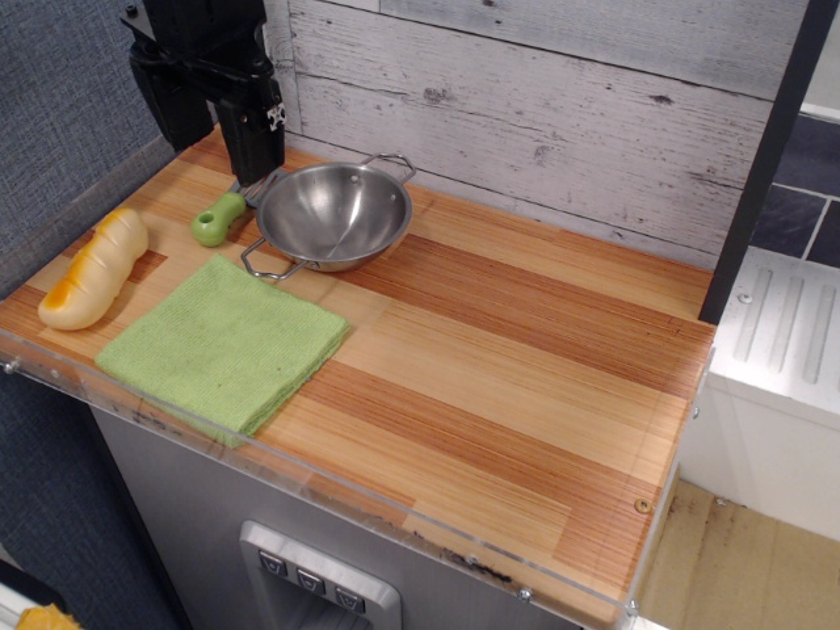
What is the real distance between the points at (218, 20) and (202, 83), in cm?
3.2
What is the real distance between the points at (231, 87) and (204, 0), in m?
0.040
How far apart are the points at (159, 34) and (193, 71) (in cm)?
2.6
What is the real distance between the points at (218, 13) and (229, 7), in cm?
0.6
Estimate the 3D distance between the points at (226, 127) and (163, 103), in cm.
5.7
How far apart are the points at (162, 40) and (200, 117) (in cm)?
6.5
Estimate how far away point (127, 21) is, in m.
0.387
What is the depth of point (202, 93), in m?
0.384
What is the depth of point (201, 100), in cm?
42.3
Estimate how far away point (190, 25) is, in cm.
35.0
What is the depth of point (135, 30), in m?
0.383
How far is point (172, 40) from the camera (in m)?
0.359
